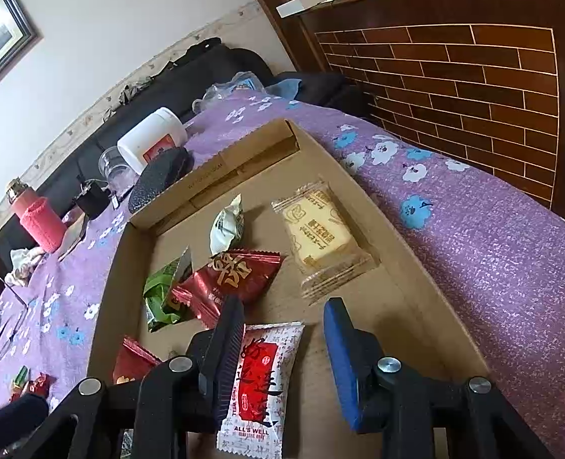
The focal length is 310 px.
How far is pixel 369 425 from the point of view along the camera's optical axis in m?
0.066

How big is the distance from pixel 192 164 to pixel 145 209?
13.8cm

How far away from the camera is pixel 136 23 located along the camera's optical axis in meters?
1.264

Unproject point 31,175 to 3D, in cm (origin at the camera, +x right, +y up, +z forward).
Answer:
(-147.9, 31.6, 134.9)

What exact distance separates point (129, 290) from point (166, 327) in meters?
0.068

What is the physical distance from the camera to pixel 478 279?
0.128 meters

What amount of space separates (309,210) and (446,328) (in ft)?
0.431

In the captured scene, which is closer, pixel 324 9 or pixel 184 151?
pixel 184 151

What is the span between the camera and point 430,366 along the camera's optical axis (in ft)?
0.384

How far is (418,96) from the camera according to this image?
0.809 meters

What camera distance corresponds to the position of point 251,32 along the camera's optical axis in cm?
151.7

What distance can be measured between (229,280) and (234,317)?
0.074m

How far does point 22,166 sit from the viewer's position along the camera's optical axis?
129.8 cm

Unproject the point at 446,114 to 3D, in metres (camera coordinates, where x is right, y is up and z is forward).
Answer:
(0.480, 0.334, 0.760)

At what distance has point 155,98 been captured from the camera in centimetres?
134.6

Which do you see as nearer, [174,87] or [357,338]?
[357,338]

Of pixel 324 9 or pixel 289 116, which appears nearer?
pixel 289 116

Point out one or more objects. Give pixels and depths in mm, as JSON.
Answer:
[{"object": "biscuit pack", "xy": [321, 230], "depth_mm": 195}, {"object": "box", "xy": [386, 260], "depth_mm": 160}, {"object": "small white packet", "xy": [228, 223], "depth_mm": 234}]
